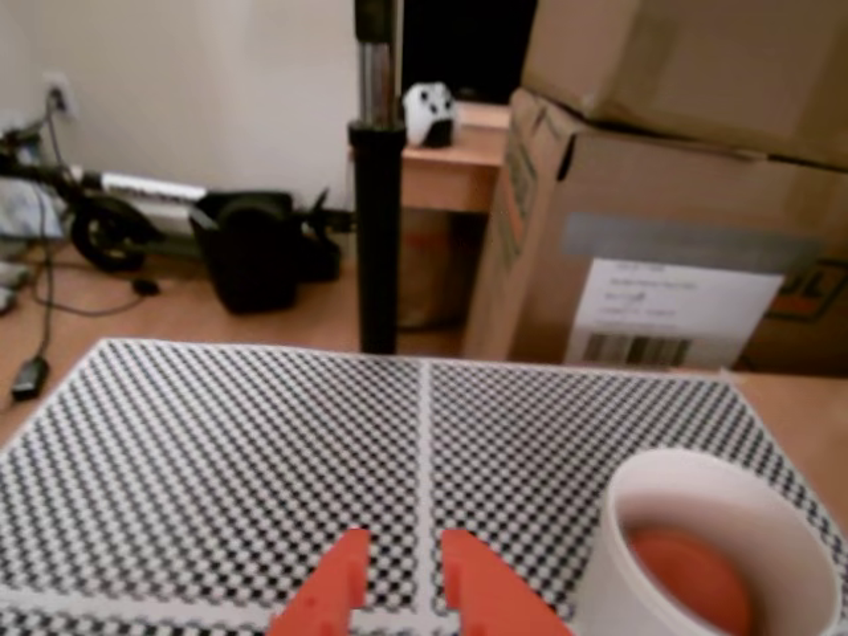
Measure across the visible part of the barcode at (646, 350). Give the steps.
Actual span ≈ 12.2 cm
Opposite edges: (586, 347), (687, 352)
Apparent span = √((687 − 586)² + (352 − 347)²) = 101 px
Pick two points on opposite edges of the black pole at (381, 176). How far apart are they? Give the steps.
Actual span ≈ 3.0 cm
Opposite edges: (355, 176), (400, 176)
Apparent span = 400 − 355 = 45 px
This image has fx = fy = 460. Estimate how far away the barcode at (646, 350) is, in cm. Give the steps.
Depth = focal length × actual span / apparent span = 460 × 12.2 / 101 = 55.6 cm
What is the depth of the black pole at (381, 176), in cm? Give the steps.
Depth = focal length × actual span / apparent span = 460 × 3.0 / 45 = 30.7 cm
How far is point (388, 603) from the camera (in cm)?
24.4
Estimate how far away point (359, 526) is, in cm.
27.5
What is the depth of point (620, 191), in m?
0.439
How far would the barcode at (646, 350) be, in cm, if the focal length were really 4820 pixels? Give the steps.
Depth = focal length × actual span / apparent span = 4820 × 12.2 / 101 = 582.2 cm
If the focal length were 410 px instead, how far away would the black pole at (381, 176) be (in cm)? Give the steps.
Depth = focal length × actual span / apparent span = 410 × 3.0 / 45 = 27.3 cm
